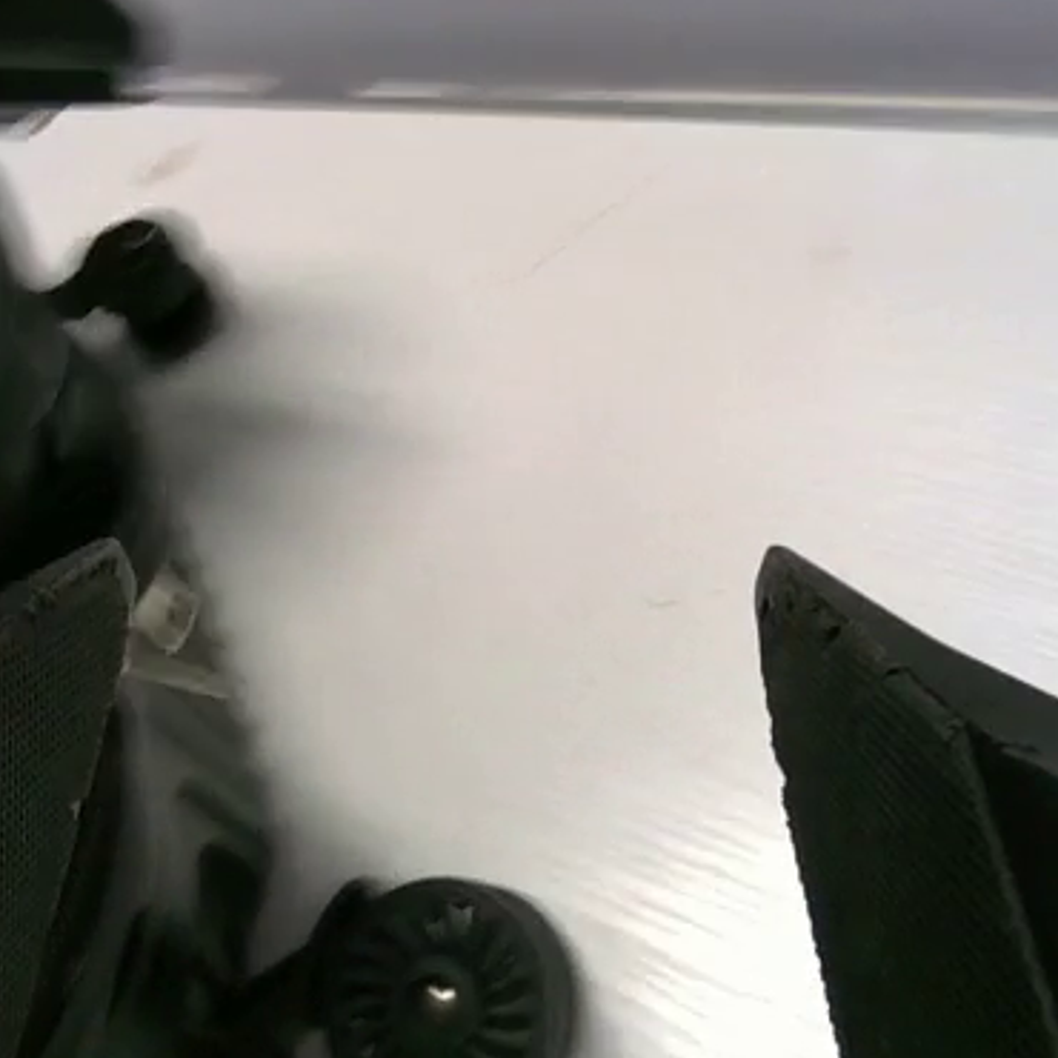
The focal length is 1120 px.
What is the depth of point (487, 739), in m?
0.323
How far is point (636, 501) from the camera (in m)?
0.355
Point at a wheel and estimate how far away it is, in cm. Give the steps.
Position in the image: (444, 982)
Endpoints: (324, 999), (573, 999)
Size in the image = 573 - 324 = 249 px
Actual size ≈ 5.8 cm
Depth = focal length * actual size / size in the image = 1120 * 5.8 / 249 = 26.1 cm
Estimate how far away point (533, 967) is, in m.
0.245
